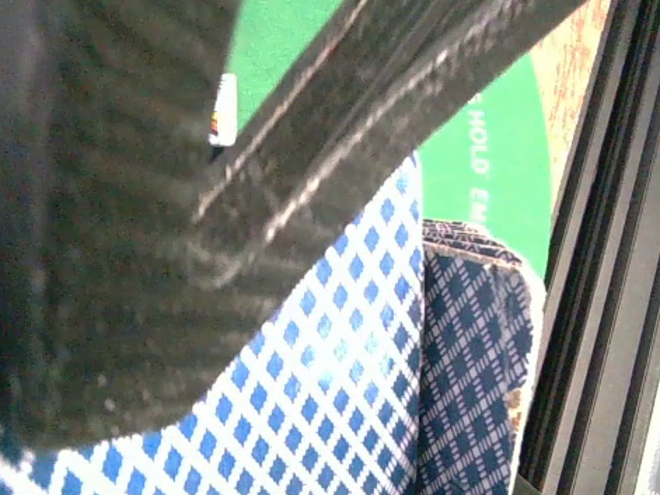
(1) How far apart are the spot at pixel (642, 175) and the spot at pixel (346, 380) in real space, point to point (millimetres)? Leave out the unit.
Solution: 359
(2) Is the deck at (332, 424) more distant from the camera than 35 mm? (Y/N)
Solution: Y
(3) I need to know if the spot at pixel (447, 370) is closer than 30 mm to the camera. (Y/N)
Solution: N
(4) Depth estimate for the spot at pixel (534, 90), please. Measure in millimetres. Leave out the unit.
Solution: 345
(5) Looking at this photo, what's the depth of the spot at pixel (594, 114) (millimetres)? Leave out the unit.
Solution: 360
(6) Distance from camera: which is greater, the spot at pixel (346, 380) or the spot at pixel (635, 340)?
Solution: spot at pixel (635, 340)
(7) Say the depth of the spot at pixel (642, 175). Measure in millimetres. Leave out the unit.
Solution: 355
